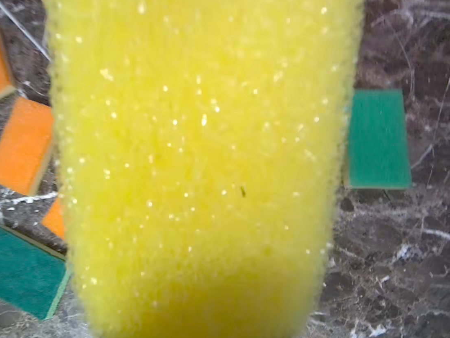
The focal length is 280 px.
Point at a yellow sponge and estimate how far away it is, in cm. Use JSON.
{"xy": [204, 38], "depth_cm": 5.4}
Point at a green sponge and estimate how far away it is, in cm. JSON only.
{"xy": [19, 269], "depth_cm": 34.6}
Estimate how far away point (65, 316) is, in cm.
35.1
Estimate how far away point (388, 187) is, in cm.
33.1
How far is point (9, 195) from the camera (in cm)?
38.6
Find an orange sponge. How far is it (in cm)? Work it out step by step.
Position in the image: (16, 168)
Opposite edges: (1, 135), (50, 157)
Span in pixels = √((50 - 1)² + (157 - 135)²) = 54 px
True span ≈ 7.5 cm
Distance from the camera = focal length · true span / span in pixels = 280 · 7.5 / 54 = 38.9 cm
